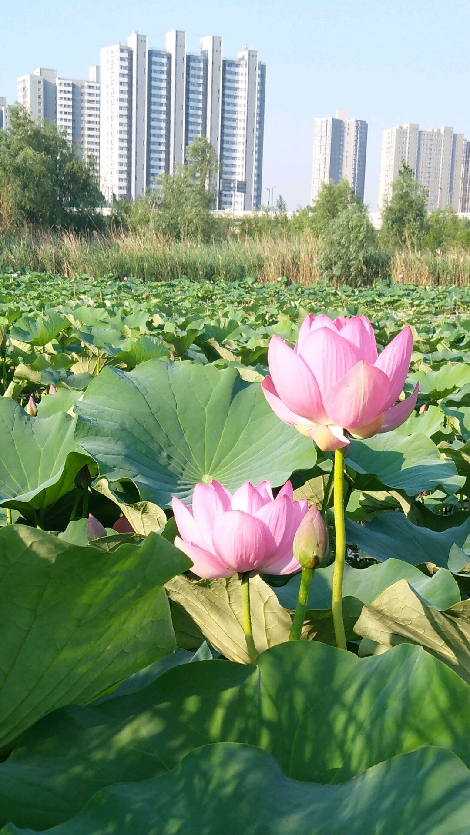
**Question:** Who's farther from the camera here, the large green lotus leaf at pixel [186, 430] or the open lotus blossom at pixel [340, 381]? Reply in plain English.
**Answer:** In this photo, of the large green lotus leaf at pixel [186, 430] and the open lotus blossom at pixel [340, 381], the more distant one is the large green lotus leaf.

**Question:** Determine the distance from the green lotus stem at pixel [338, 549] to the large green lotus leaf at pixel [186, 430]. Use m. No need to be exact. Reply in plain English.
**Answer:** The real-world distance between the green lotus stem at pixel [338, 549] and the large green lotus leaf at pixel [186, 430] is approximately 0.85 m.

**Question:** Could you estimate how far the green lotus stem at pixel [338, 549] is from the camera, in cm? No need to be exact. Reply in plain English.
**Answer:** The depth of the green lotus stem at pixel [338, 549] is 121 cm.

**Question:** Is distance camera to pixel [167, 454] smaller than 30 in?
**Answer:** no

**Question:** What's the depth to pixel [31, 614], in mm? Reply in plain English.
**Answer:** Pixel [31, 614] is at a depth of 1096 mm.

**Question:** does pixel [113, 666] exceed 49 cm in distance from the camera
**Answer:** yes

